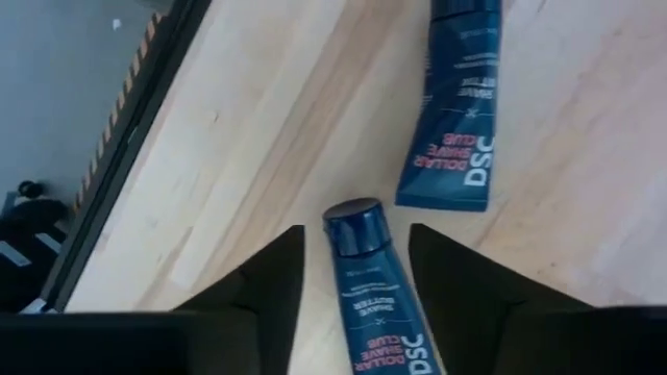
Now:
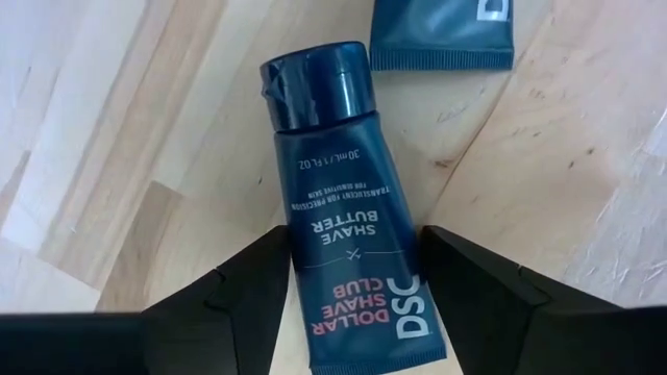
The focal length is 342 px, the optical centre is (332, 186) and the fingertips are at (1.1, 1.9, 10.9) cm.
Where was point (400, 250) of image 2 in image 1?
[410, 319]
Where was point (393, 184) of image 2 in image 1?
[404, 282]
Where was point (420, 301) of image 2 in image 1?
[424, 350]
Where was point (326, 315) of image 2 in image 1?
[364, 358]
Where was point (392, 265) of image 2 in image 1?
[405, 328]
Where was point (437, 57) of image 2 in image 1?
[438, 202]
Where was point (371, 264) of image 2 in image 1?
[391, 327]
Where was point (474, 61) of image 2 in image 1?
[462, 206]
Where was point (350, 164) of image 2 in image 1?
[375, 273]
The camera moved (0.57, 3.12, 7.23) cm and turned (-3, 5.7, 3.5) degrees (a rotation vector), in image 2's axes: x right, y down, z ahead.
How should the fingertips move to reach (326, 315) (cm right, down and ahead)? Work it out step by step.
In image 1: (364, 358)
Lens distortion: small, but there's too little parallax to triangulate reliably
Depth by eye ~ 9.0 cm
Right of the camera = (x - centre x) * depth / focal length = (326 - 332) * 9.0 / 342 = -0.2 cm
Down from the camera = (y - centre y) * depth / focal length = (315 - 186) * 9.0 / 342 = 3.4 cm
Offset = (right, down, depth) - fingertips = (-0.2, 3.4, 9.0) - (1.1, 1.9, 10.9) = (-1.3, 1.5, -1.9) cm
Between the fingers? yes
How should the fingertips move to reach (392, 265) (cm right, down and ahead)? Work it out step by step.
In image 1: (405, 328)
Lens distortion: small, but there's too little parallax to triangulate reliably
Depth by eye ~ 9.0 cm
Right of the camera = (x - centre x) * depth / focal length = (392 - 332) * 9.0 / 342 = 1.6 cm
Down from the camera = (y - centre y) * depth / focal length = (265 - 186) * 9.0 / 342 = 2.1 cm
Offset = (right, down, depth) - fingertips = (1.6, 2.1, 9.0) - (1.1, 1.9, 10.9) = (0.5, 0.2, -1.9) cm
Between the fingers? yes
